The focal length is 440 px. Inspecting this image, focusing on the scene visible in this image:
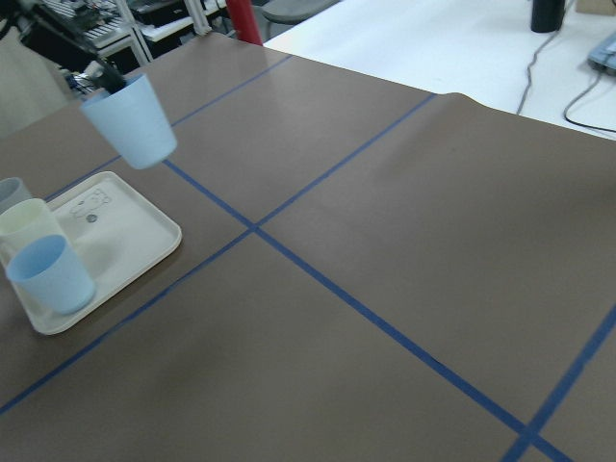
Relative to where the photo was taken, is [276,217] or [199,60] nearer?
[276,217]

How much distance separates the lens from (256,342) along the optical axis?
0.483 m

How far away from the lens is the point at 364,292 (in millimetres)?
498

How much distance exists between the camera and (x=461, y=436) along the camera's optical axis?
36.8 cm

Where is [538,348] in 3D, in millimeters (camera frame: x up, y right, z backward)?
(-109, 209, -406)

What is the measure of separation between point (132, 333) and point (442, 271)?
368mm

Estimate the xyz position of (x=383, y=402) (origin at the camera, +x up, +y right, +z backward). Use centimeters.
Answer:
(-15.7, 6.7, -40.3)

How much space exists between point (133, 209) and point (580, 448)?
0.652 meters

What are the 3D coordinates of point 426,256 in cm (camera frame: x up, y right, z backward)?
(-3.1, 13.6, -51.3)

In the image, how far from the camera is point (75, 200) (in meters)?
0.780

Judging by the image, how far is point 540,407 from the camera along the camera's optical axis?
0.370 metres

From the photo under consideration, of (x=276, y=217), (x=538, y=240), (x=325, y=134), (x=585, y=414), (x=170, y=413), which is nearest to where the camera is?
(x=585, y=414)

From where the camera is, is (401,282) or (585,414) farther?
(401,282)

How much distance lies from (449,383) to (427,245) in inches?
6.77

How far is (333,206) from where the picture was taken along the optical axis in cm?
61.3

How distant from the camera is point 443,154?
2.098 ft

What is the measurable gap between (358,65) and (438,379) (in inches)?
35.84

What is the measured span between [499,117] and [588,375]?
1.369ft

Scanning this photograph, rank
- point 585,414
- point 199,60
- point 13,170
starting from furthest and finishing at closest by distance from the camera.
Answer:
point 199,60 > point 13,170 > point 585,414

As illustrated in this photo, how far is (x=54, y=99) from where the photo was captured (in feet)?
5.291

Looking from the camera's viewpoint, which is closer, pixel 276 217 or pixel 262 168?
pixel 276 217

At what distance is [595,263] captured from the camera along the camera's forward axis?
1.495ft

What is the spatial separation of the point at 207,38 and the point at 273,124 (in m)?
0.596
